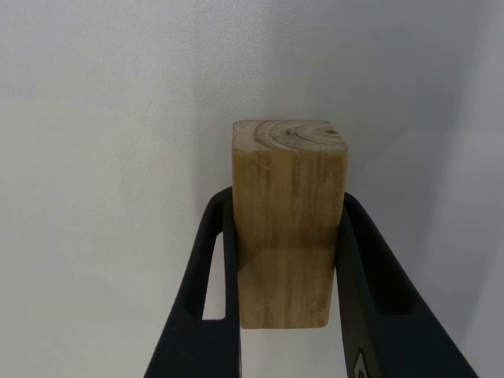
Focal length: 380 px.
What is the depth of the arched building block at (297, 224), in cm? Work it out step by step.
Real size ≈ 2.8 cm
Edges: (235, 224), (339, 224)
Apparent size = 339 − 235 = 104 px
Depth = focal length × real size ÷ apparent size = 380 × 2.8 ÷ 104 = 10.2 cm
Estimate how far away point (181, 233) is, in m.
0.14
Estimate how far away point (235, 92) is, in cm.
12.1
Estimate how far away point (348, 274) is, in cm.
9.3
